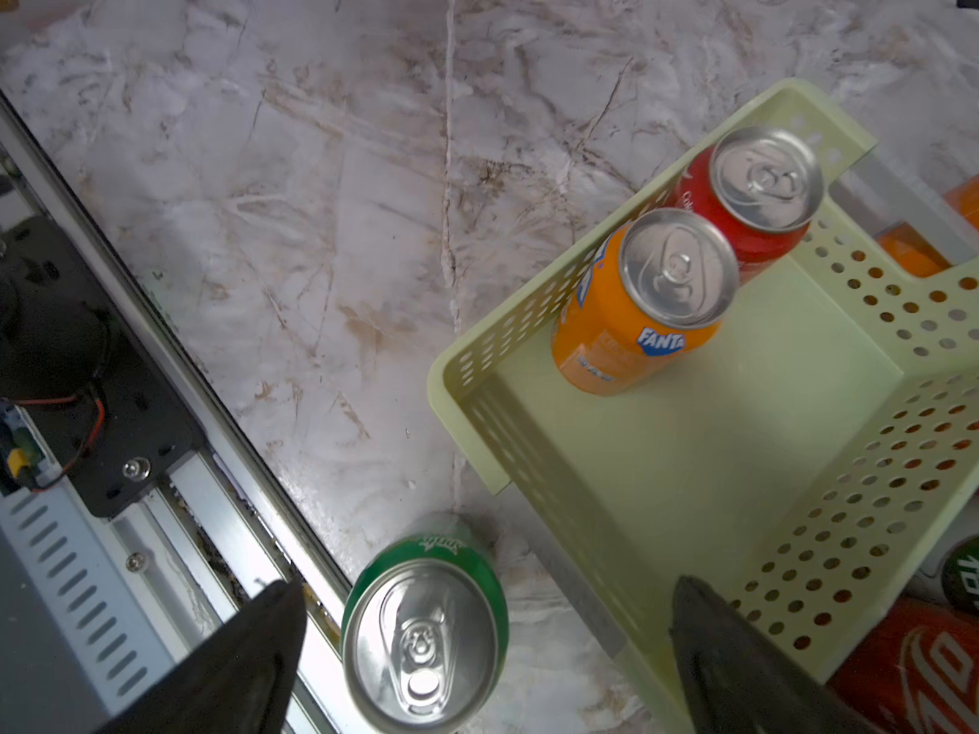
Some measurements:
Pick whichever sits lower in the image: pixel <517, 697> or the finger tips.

pixel <517, 697>

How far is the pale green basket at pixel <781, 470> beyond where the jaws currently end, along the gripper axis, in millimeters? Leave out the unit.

158

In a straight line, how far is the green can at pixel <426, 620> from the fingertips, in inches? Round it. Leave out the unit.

4

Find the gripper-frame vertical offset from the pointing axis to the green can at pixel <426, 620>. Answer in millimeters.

down: 73

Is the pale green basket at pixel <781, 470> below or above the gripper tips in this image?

above

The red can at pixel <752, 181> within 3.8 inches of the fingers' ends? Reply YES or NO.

NO

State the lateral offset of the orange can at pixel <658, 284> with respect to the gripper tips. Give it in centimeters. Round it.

right: 7

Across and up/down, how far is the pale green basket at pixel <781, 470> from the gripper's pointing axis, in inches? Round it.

right: 8, then down: 4

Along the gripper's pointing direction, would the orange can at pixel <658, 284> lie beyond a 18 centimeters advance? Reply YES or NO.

NO

